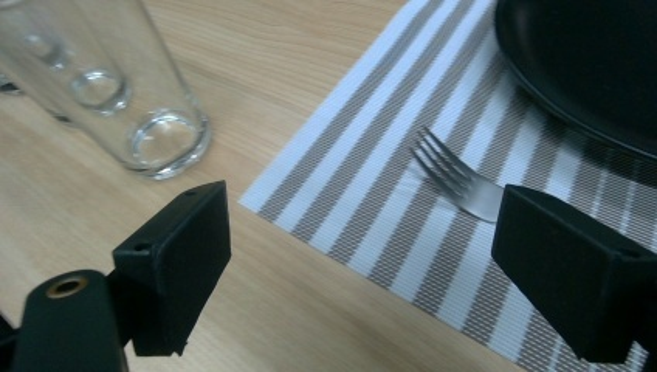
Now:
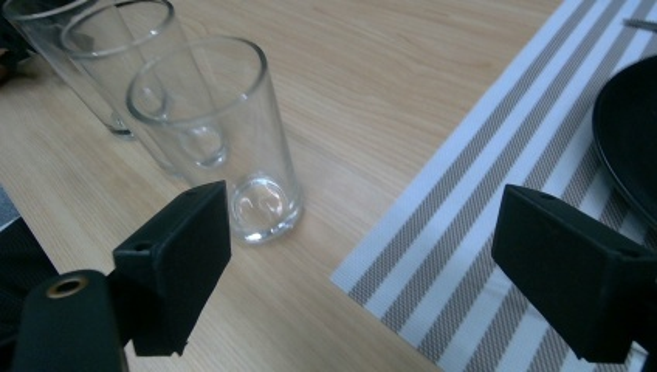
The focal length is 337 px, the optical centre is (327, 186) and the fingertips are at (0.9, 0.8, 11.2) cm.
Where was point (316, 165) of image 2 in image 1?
[226, 97]
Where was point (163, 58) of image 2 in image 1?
out of view
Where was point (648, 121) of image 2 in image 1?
[548, 22]
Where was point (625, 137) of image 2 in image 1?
[526, 37]
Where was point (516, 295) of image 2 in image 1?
[426, 191]
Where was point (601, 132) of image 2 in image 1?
[506, 34]
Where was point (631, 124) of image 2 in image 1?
[532, 26]
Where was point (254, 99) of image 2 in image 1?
out of view
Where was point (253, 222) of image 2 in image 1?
[157, 158]
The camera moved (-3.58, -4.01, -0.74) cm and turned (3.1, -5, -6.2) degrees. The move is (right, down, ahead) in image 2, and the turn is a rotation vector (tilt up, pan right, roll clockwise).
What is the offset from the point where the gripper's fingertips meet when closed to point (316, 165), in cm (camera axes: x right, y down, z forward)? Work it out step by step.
Same point in image 1: (226, 97)
Lens distortion: small
With the camera's turn undone = (226, 97) rotated by (-3.1, 5, 6.2) degrees = (267, 109)
Disparity in y = 109 - 165 = -56 px
Pixels from centre = 109 - 186 = -77 px
Depth = (focal length * move down - pixels from centre * move ahead) / disparity = (337 * (-4.01) - (-77) * (-0.74)) / (-56) = (-1351.37 - 56.98) / (-56) = -1408.35 / (-56) = 25.1 cm
Right of the camera = (x - centre x) * depth / focal length = (316 - 327) * 25.1 / 337 = -0.8 cm
Down from the camera = (y - centre y) * depth / focal length = (165 - 186) * 25.1 / 337 = -1.6 cm
Offset = (right, down, depth) - fingertips = (-0.8, -1.6, 25.1) - (0.9, 0.8, 11.2) = (-1.7, -2.4, 13.9) cm
Would closing now pinch that exact spot? no
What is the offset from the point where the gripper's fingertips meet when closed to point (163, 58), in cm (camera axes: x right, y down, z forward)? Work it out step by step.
Same point in image 1: out of view, so can't triangulate
Depth by eye: about 15.9 cm
Right of the camera = (x - centre x) * depth / focal length = (163 - 327) * 15.9 / 337 = -7.7 cm
Down from the camera = (y - centre y) * depth / focal length = (58 - 186) * 15.9 / 337 = -6.0 cm
Offset = (right, down, depth) - fingertips = (-7.7, -6.0, 15.9) - (0.9, 0.8, 11.2) = (-8.6, -6.8, 4.7) cm
Would closing now pinch that exact spot? no
